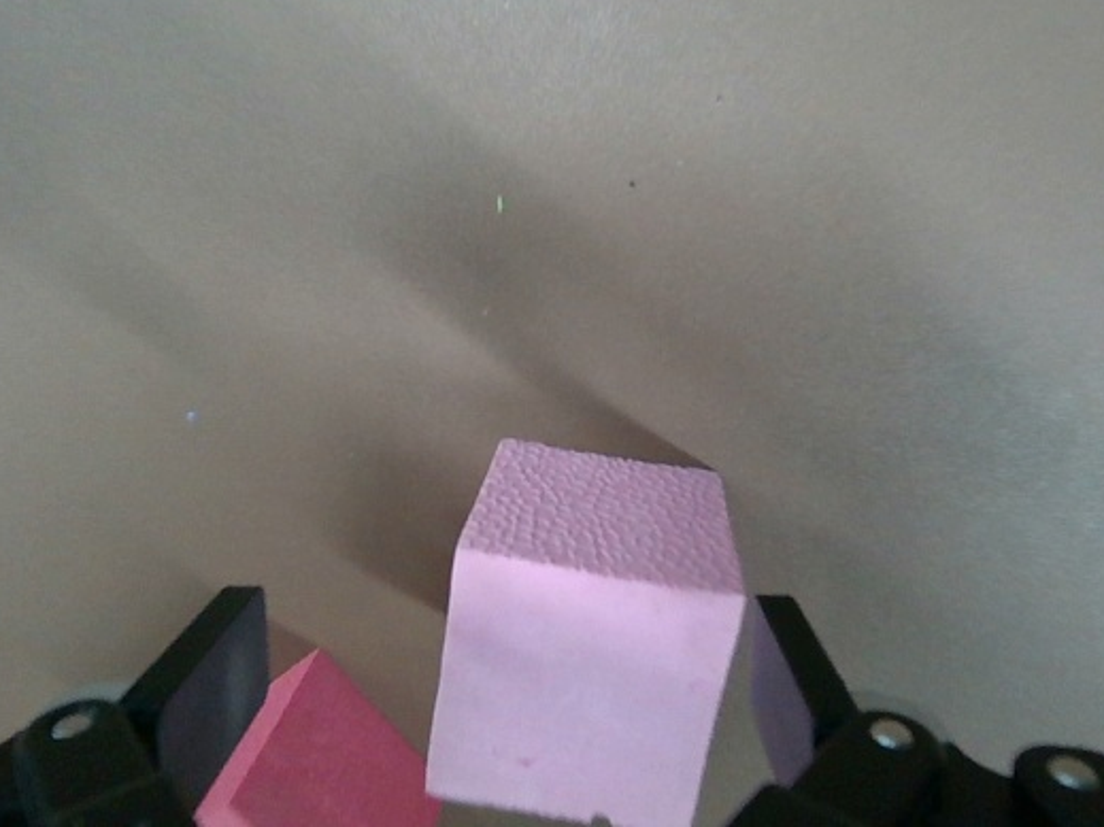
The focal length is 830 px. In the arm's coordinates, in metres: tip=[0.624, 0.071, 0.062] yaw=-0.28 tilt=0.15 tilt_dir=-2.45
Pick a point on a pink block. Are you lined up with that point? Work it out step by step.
Pink block: at (594, 613)
Going straight down, the gripper lands at: (514, 620)
Error right in the picture ≈ 0.016 m
Error up in the picture ≈ 0.002 m
Picture right, in the arm's axes = (cos(yaw), sin(yaw)) = (cos(-0.28), sin(-0.28)) = (0.961, -0.276)
Picture up, in the arm's axes = (-sin(yaw), cos(yaw)) = (0.276, 0.961)
Move = error right · picture right + error up · picture up = 0.016 · (0.961, -0.276) + 0.002 · (0.276, 0.961) = (0.016, -0.002) m
Goal = tip + move = (0.624, 0.071) + (0.016, -0.002) = (0.640, 0.069) m
Length of the move = √(0.016² + (-0.002)²) = 0.016 m
Lined up (within 0.02 m)? 0.016 < 0.02, so yes
